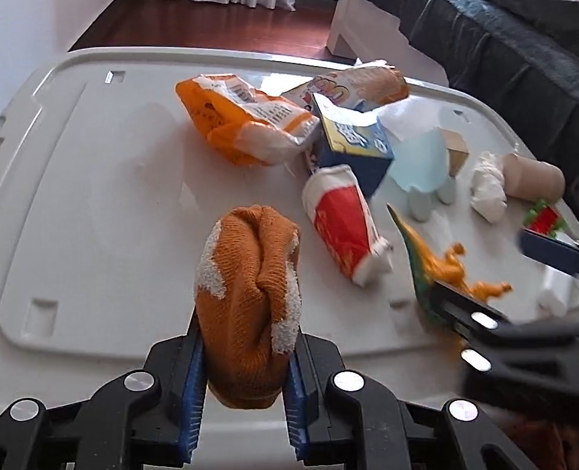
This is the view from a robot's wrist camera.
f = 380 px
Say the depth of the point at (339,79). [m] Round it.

0.36m

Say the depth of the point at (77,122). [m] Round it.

0.29m

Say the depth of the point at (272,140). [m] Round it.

0.26m

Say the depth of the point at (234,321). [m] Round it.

0.09m

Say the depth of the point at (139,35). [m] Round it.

1.27m

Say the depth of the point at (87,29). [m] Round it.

1.03m

